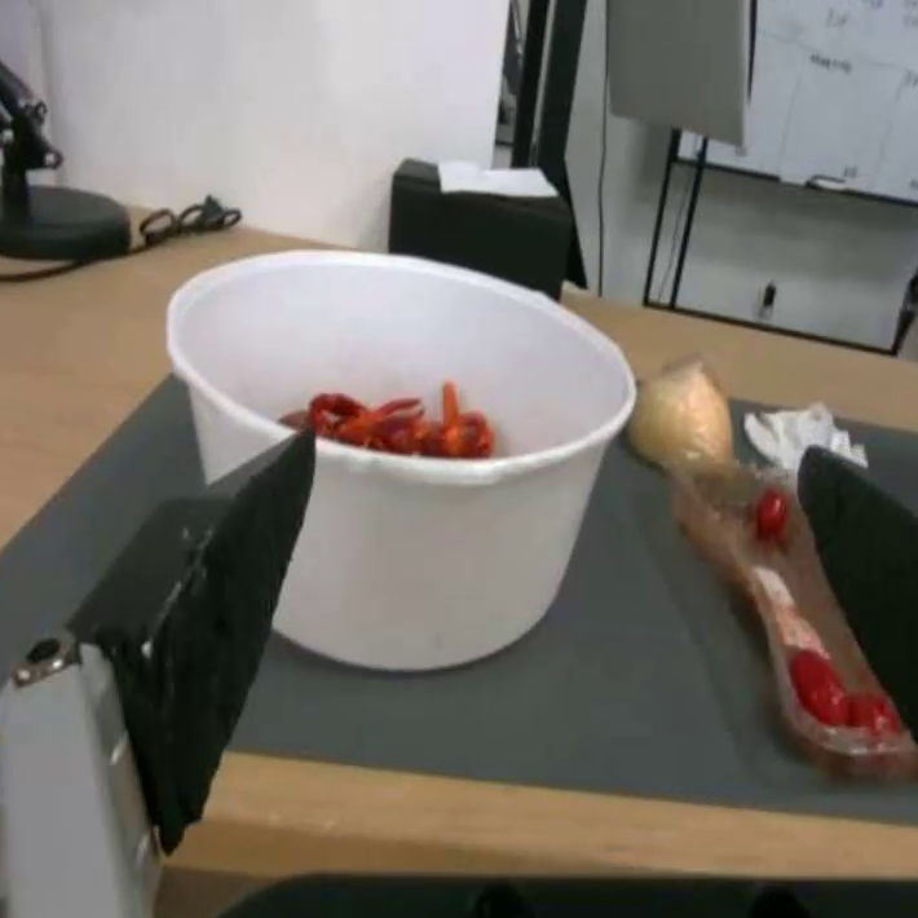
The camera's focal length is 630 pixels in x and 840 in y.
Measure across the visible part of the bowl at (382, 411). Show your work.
Actual size ≈ 21.7 cm
Edges: (304, 645), (432, 263)
Size in the image = √((432 − 304)² + (645 − 263)²) = 403 px
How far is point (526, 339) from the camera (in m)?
0.396
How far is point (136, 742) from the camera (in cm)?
7.4
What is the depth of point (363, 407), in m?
0.404
